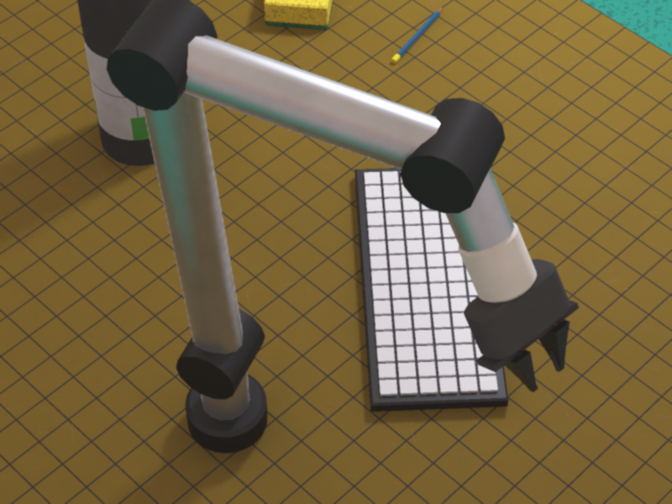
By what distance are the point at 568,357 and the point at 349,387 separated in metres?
0.215

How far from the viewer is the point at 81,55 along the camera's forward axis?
1.829 meters

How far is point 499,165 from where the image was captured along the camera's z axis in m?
1.719

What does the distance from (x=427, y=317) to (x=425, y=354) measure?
4.5 centimetres

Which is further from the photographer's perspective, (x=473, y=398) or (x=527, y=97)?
(x=527, y=97)

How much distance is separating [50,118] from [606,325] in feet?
2.125

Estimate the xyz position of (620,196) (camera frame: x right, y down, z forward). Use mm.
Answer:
(300, -59, 1691)

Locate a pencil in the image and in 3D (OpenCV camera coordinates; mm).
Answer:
(416, 36), at (92, -247, 1837)

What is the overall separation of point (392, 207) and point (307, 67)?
0.800 feet

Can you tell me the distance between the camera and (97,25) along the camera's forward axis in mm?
1572

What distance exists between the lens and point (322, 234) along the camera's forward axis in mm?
1658

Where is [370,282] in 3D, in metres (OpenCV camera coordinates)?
(0.035, 0.031, 1.600)

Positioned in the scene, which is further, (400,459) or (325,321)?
(325,321)

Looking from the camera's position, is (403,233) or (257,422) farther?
(403,233)

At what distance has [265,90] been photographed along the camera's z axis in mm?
1139

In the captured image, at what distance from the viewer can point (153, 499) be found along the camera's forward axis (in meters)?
1.460

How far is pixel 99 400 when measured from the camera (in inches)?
60.18

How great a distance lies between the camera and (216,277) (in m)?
1.321
